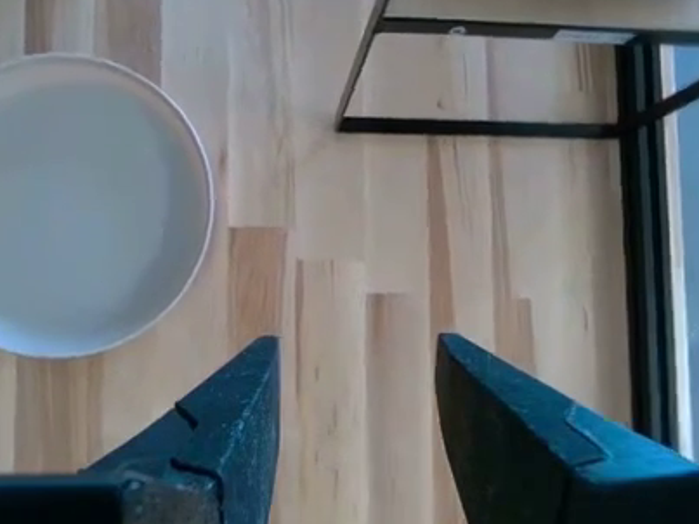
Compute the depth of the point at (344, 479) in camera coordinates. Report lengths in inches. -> 14.4 in
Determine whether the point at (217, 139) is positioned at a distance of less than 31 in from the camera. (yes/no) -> Yes
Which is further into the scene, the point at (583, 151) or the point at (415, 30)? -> The point at (583, 151)
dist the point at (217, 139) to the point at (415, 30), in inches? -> 6.6 in
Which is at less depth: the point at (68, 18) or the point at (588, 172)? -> The point at (68, 18)
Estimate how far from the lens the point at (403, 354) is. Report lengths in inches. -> 14.9 in
